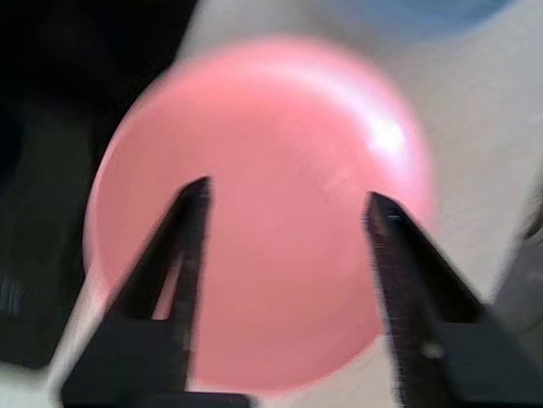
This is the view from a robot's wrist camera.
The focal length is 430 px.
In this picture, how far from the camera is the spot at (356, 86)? 26.0 cm.
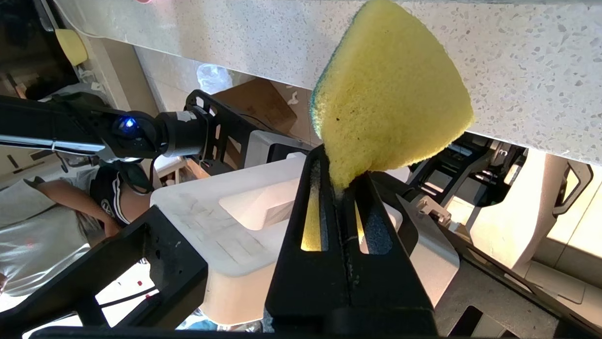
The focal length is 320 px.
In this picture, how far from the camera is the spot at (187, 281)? 23.8 cm.
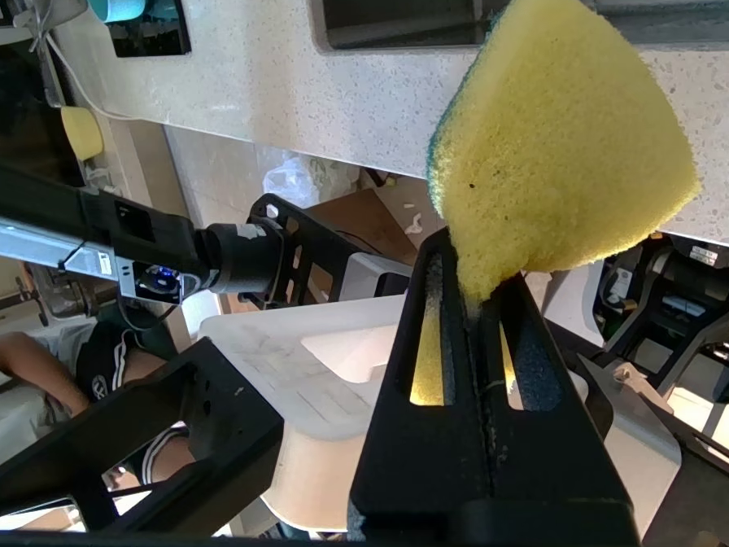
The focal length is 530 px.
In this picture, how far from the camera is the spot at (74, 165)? 137.4 cm.
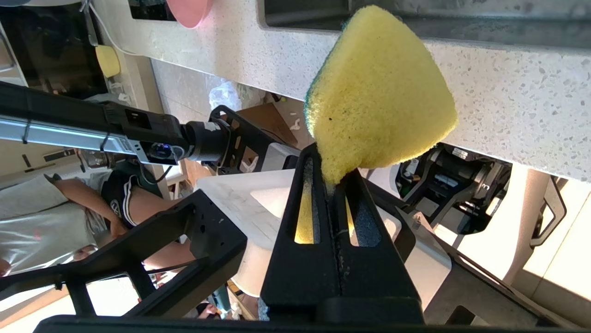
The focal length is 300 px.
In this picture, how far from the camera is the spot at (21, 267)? 120.5 cm.
